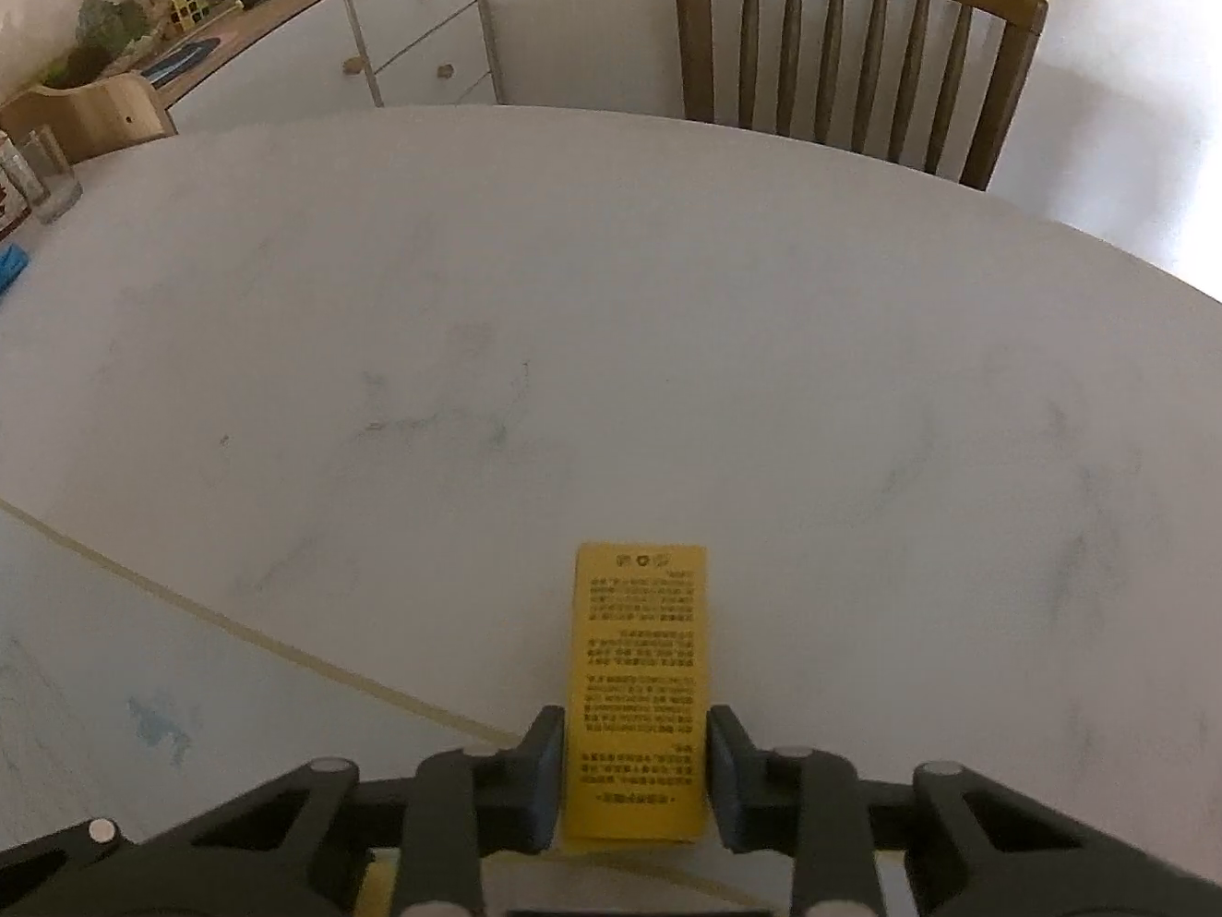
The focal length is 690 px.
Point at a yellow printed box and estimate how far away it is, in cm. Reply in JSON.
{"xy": [635, 670], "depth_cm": 14.1}
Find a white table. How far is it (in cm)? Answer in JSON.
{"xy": [655, 347], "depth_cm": 23.6}
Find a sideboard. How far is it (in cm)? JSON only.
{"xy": [332, 32], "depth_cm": 53.3}
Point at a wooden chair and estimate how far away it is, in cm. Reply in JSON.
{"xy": [869, 55], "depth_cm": 67.1}
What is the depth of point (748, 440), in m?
0.217
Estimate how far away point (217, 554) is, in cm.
21.0
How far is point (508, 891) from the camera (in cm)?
16.2
